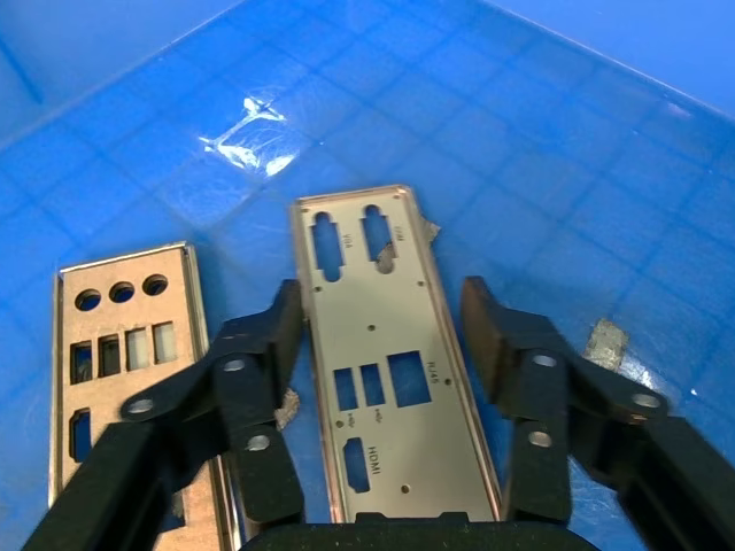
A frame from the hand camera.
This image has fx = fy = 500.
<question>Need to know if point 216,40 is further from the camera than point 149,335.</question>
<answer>yes</answer>
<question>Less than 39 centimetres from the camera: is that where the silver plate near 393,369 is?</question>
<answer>yes</answer>
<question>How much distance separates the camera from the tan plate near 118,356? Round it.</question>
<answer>16 centimetres</answer>
